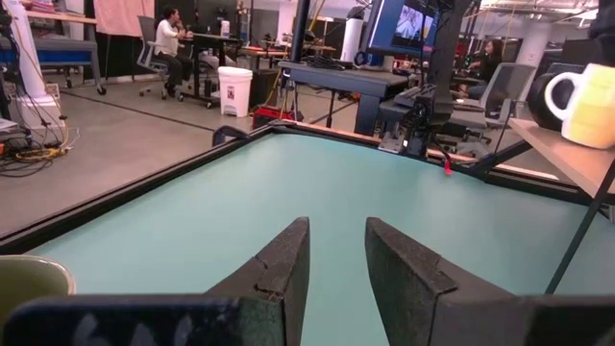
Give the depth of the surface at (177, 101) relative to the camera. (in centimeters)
415 centimeters or so.
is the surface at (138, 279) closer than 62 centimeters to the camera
yes
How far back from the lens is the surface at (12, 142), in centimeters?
Somewhere near 222 centimeters.
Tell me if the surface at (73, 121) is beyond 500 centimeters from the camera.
no
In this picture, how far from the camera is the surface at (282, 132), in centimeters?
It's 82 centimeters away.
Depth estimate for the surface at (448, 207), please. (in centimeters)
It's 55 centimeters away.
